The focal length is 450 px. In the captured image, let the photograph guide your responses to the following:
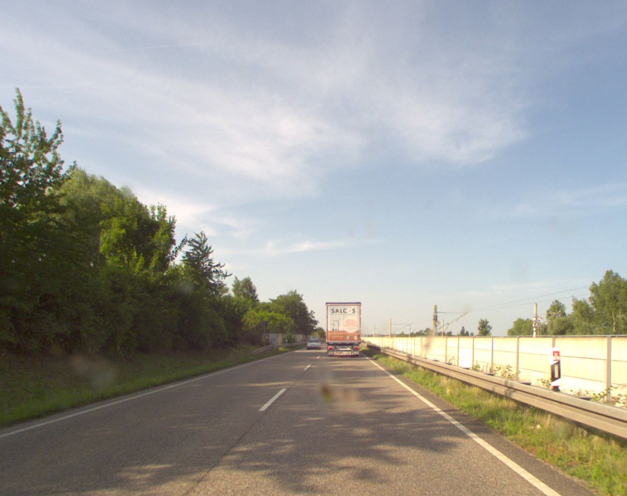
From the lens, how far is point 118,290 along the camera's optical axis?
24.1 meters

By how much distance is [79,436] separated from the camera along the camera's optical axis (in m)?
7.06

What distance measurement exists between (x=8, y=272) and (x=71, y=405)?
7.43 m

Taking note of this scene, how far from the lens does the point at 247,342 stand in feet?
168

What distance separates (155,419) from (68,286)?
33.7 ft

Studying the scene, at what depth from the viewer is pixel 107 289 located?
20.8 metres

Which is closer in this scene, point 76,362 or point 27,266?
point 27,266

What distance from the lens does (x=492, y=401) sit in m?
8.99

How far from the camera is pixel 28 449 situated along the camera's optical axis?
20.4ft

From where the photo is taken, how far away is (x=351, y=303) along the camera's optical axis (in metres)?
32.3

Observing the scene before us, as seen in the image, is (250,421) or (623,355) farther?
(623,355)

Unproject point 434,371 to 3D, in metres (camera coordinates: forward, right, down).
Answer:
(15.54, 4.36, 4.35)

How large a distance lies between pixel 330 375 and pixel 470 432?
11.3m

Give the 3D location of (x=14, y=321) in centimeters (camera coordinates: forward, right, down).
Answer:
(1643, -1055, 264)

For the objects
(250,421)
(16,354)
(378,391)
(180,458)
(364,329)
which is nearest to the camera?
(180,458)

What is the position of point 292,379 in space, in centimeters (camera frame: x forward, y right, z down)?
(1604, -75, 474)

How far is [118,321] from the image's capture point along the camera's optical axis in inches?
819

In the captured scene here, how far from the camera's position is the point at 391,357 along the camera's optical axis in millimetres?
27473

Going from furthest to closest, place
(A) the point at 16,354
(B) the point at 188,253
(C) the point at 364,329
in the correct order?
(B) the point at 188,253, (C) the point at 364,329, (A) the point at 16,354

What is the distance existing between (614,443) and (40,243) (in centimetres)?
1660

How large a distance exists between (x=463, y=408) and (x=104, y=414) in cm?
733

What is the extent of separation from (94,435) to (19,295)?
10944mm

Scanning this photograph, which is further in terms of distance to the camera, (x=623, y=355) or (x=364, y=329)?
(x=364, y=329)
